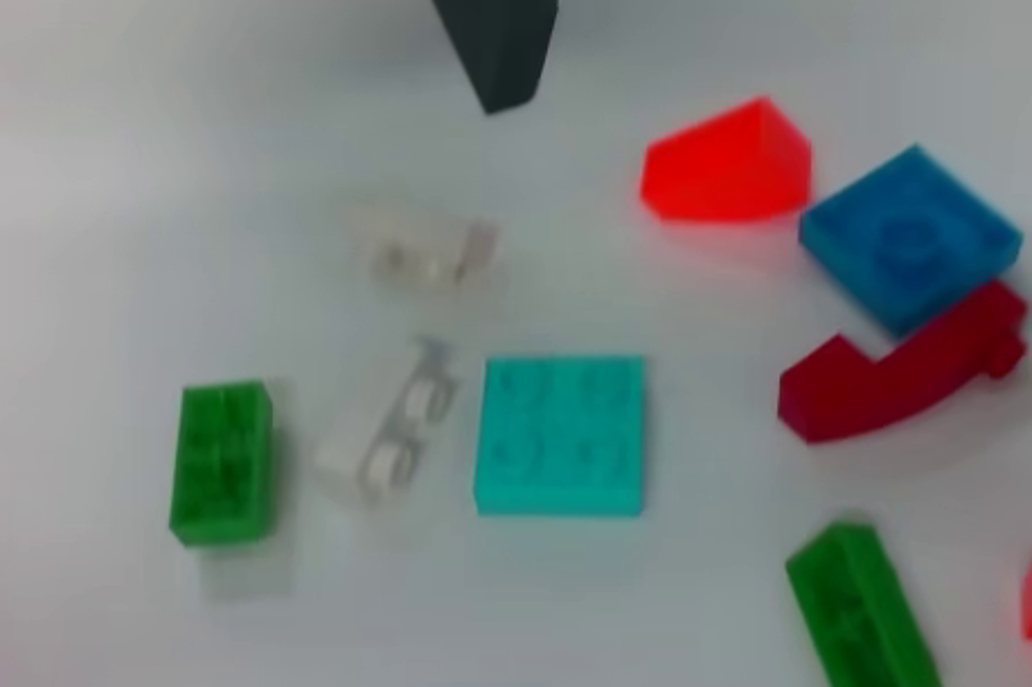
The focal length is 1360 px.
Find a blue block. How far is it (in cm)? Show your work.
Pixel: (906, 239)
Endpoints: (840, 284), (972, 197)
Size in the image = sqrt((972 - 840)**2 + (284 - 197)**2) = 158 px
Real size ~ 3.3 cm
Distance from the camera = focal length * real size / size in the image = 1360 * 3.3 / 158 = 28.4 cm
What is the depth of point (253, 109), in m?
0.336
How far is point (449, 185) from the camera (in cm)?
31.6
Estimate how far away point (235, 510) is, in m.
0.262
